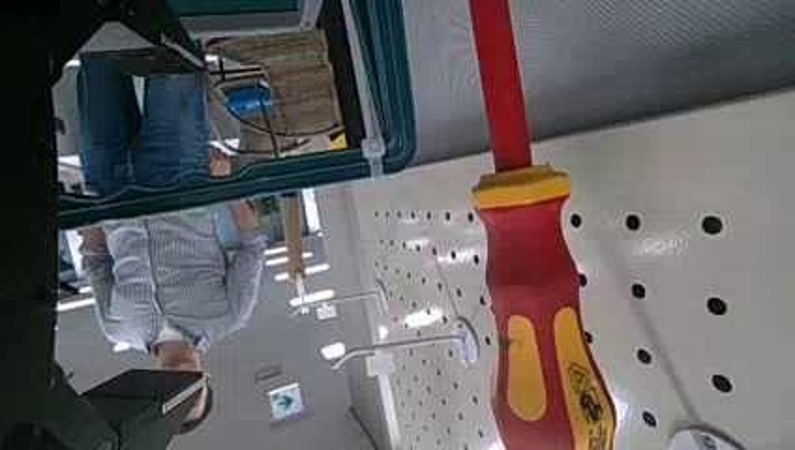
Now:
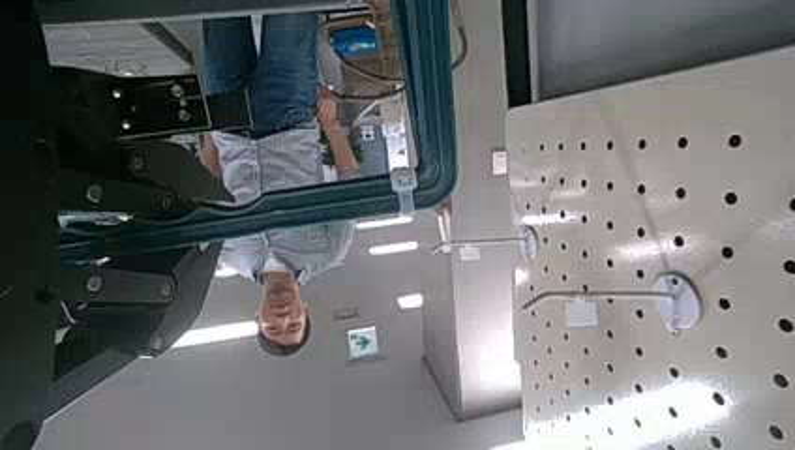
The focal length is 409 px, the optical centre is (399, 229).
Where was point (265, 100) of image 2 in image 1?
[149, 164]
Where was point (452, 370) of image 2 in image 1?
[379, 416]
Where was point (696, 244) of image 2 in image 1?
[467, 295]
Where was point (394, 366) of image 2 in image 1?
[321, 422]
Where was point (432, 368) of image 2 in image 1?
[360, 417]
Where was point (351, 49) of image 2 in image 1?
[248, 107]
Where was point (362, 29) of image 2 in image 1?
[257, 88]
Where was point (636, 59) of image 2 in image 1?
[428, 144]
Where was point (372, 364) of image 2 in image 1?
[297, 424]
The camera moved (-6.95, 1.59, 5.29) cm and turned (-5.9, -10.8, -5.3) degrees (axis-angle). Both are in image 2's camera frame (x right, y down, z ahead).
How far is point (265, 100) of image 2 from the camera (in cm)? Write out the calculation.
Same point in image 1: (149, 164)
Lens distortion: small
Corrected for the turn = (149, 164) rotated by (5.9, 10.8, 5.3) degrees = (249, 110)
Parallax in x = 249 - 265 = -16 px
Pixels from centre = 249 - 399 = -150 px
Depth = (focal length * move right - pixels from centre * move ahead) / parallax = (409 * (-6.95) - (-150) * 5.29) / (-16) = (-2842.55 - (-793.5)) / (-16) = -2049.05 / (-16) = 128.1 cm
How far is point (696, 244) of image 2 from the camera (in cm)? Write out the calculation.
Same point in image 1: (467, 295)
Lens distortion: small
Corrected for the turn = (467, 295) rotated by (5.9, 10.8, 5.3) degrees = (544, 264)
Parallax in x = 544 - 696 = -152 px
Pixels from centre = 544 - 399 = 145 px
Depth = (focal length * move right - pixels from centre * move ahead) / parallax = (409 * (-6.95) - 145 * 5.29) / (-152) = (-2842.55 - 767.05) / (-152) = -3609.6 / (-152) = 23.7 cm
